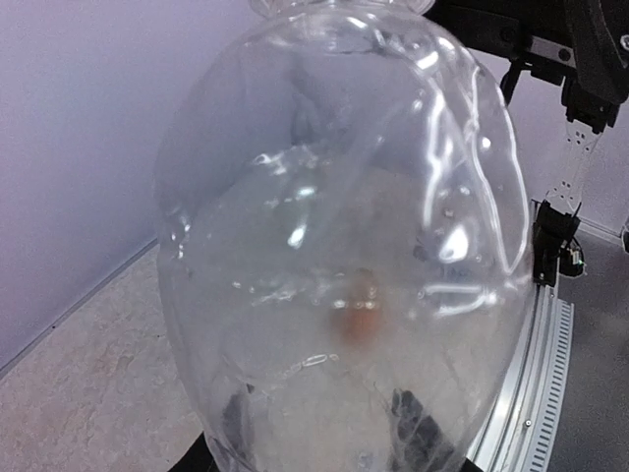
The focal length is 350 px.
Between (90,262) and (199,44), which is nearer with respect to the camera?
(90,262)

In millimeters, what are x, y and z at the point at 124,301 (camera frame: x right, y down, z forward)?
(-368, 124, 592)

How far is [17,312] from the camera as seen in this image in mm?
480

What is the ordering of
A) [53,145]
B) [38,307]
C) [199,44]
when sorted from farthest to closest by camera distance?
[199,44] > [38,307] > [53,145]

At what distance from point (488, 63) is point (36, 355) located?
1142mm

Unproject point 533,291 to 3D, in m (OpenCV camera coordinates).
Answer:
(0.415, 0.105, 0.568)

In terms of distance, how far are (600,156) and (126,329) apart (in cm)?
108.3

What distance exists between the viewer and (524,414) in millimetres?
394

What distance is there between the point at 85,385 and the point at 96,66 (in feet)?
1.823

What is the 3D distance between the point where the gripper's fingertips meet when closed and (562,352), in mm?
575

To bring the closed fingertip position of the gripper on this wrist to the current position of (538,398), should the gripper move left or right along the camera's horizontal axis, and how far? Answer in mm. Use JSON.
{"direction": "right", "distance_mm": 334}

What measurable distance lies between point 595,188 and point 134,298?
1.076 m

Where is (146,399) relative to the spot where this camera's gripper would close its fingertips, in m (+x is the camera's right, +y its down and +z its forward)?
(-0.256, 0.195, 0.348)

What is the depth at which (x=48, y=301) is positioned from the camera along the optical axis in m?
0.542

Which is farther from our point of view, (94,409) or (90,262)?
(90,262)

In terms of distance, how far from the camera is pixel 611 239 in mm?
662

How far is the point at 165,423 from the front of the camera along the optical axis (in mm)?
416

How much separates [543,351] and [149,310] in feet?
2.277

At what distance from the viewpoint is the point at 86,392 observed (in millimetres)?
440

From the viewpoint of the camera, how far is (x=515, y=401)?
412 mm

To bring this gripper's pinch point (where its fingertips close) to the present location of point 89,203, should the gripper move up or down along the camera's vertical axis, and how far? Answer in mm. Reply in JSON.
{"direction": "up", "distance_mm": 116}

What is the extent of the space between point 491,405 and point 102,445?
0.570m

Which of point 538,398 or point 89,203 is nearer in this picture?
point 538,398

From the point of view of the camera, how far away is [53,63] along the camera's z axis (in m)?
0.415

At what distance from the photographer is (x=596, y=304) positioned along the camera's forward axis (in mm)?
525

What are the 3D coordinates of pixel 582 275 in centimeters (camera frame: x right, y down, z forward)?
(56.8, 8.3, 58.5)

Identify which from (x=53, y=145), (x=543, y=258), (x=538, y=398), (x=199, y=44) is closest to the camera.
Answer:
(x=538, y=398)
